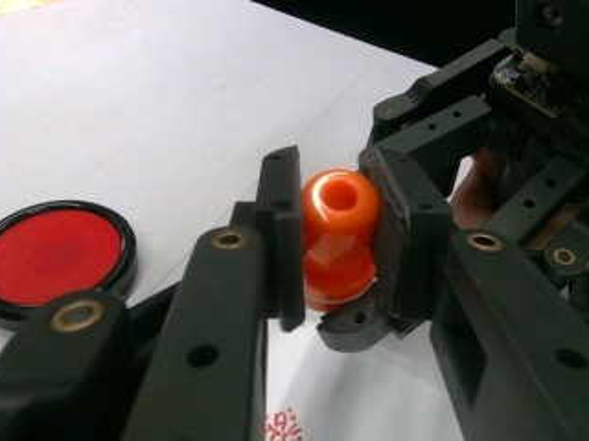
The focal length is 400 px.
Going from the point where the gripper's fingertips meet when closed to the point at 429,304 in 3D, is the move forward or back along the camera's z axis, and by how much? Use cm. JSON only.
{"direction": "back", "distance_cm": 2.2}

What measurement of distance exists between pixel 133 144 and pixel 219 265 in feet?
0.740

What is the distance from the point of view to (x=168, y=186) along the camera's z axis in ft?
0.801

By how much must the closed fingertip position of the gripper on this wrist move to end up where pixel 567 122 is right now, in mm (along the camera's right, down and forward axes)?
(71, -24, 5)

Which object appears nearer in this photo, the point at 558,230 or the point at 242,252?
the point at 242,252

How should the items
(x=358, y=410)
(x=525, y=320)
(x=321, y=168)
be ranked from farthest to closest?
(x=321, y=168) > (x=358, y=410) > (x=525, y=320)

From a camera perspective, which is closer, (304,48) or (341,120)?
(341,120)

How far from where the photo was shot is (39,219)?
197mm

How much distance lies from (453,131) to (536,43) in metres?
0.034

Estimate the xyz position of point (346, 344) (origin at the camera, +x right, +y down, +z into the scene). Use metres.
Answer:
(0.015, 0.034, 0.110)

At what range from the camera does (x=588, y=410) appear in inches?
1.66

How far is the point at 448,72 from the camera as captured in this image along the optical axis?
0.144 metres

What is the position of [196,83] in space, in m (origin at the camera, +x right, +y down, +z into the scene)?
(-0.081, -0.113, 0.332)

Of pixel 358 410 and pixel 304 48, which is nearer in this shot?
pixel 358 410

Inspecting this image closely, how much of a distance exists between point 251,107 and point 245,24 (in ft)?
0.543

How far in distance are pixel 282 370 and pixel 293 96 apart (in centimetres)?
24.1

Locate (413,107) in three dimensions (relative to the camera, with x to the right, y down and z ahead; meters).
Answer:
(0.043, -0.041, 0.143)

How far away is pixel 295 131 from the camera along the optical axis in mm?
306

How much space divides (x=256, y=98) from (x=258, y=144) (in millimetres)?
63

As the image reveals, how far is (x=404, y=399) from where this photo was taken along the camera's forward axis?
6.86 inches

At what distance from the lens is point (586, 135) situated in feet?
0.361

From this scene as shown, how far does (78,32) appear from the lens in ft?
1.186

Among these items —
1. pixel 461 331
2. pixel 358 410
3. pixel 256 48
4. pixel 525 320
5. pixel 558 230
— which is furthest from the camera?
pixel 256 48

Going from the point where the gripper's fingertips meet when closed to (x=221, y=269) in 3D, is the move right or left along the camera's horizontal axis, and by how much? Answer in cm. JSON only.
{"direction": "left", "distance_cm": 2.0}

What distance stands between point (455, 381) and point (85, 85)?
12.84 inches

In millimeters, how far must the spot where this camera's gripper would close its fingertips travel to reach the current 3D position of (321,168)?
175

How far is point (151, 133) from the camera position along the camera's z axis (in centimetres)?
27.7
